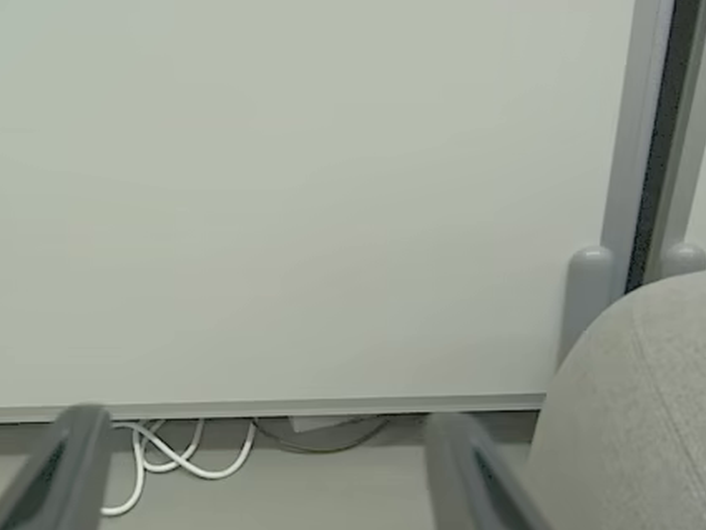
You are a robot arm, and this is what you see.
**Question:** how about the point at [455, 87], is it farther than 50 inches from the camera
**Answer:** No.

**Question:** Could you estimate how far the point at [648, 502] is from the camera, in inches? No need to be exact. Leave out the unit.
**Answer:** 14

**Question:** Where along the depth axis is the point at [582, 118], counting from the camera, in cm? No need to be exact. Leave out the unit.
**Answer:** 71

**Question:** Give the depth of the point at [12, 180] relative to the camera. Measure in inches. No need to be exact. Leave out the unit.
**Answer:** 29

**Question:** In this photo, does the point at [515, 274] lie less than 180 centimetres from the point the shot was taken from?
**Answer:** Yes.

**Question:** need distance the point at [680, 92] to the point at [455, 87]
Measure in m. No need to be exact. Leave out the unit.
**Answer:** 0.18

